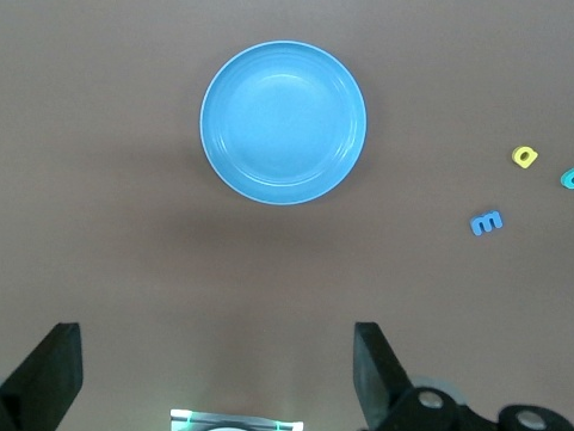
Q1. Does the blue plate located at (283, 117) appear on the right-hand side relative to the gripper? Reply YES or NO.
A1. YES

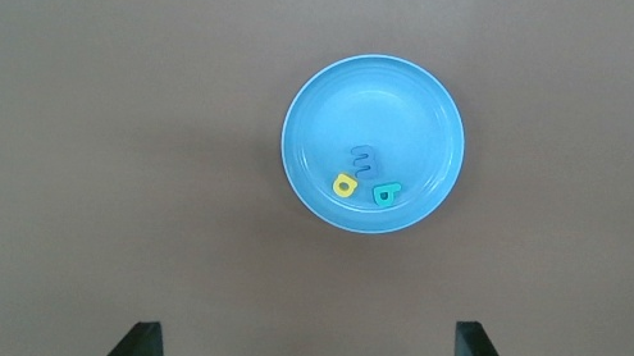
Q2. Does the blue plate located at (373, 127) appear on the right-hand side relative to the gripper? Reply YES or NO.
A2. YES

